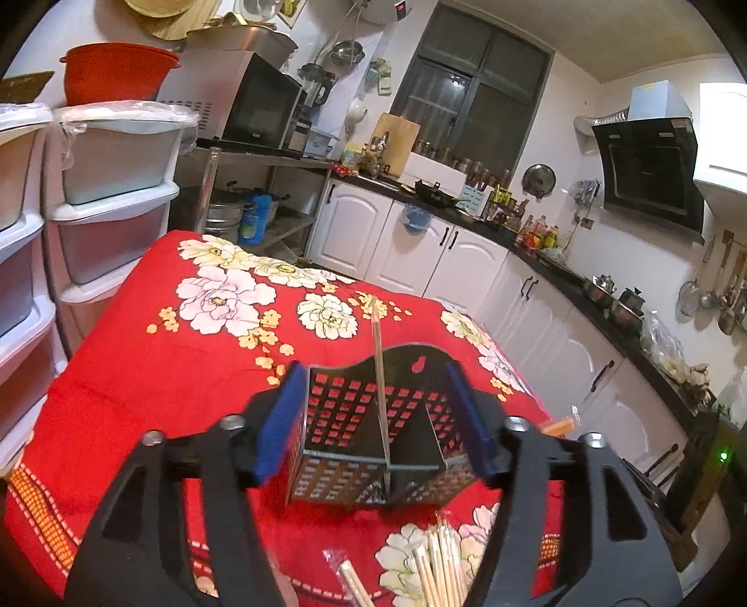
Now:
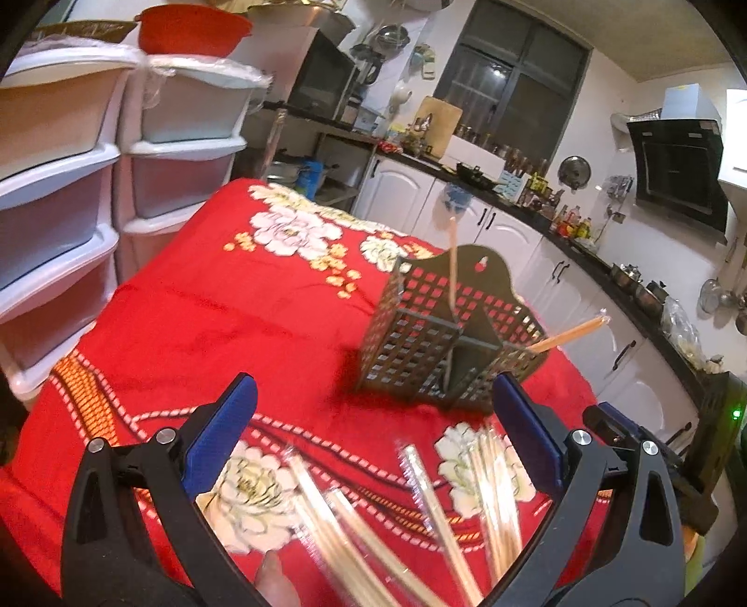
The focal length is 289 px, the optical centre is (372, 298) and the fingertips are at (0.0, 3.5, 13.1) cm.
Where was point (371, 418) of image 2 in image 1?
[303, 535]
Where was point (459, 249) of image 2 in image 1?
[386, 354]
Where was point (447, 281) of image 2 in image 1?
[376, 390]
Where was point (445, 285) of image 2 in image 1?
[374, 392]
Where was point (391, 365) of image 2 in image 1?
[316, 487]
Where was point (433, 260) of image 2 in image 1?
[356, 368]
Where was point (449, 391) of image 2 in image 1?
[391, 496]
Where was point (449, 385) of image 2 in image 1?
[391, 492]
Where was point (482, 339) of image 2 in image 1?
[416, 463]
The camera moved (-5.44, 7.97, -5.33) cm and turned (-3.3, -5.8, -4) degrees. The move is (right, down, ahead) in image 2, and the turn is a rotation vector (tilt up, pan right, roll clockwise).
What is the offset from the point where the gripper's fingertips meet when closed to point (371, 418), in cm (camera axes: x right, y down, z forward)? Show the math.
In image 1: (303, 535)
Lens distortion: too large to triangulate
Estimated depth ≈ 25.4 cm
Right of the camera ≈ -0.1 cm
Down from the camera ≈ 11.2 cm
From the fingertips = (right, down, depth) - fingertips = (-0.1, 11.2, 25.4) - (0.0, 3.5, 13.1) = (-0.1, 7.7, 12.3) cm
Between the fingers? no
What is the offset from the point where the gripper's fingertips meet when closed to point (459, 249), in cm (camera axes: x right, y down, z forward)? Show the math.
In image 1: (386, 354)
Lens distortion: small
With the camera's turn undone = (386, 354) rotated by (3.3, 5.8, 4) degrees = (412, 339)
Disparity in y = 339 - 249 = 90 px
Pixels from centre = 339 - 298 = 41 px
Depth = (focal length × move down - pixels from centre × move ahead) / disparity = (289 × 7.97 - 41 × (-5.33)) / 90 = (2303.33 - (-218.53)) / 90 = 2521.86 / 90 = 28.0 cm
Right of the camera ≈ 8.8 cm
Down from the camera ≈ -5.0 cm
From the fingertips = (right, down, depth) - fingertips = (8.8, -5.0, 28.0) - (0.0, 3.5, 13.1) = (8.8, -8.5, 14.9) cm
Between the fingers? no
